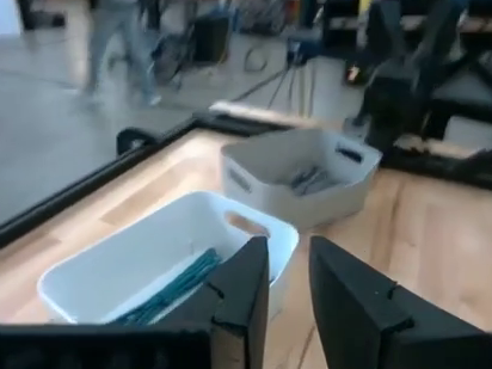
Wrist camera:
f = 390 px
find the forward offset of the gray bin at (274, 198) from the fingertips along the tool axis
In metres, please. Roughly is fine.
0.34 m
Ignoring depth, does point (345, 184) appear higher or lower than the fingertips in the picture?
Higher
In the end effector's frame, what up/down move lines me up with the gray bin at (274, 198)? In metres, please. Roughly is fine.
0.12 m down
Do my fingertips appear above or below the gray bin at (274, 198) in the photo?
Below
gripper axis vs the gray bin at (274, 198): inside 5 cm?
No
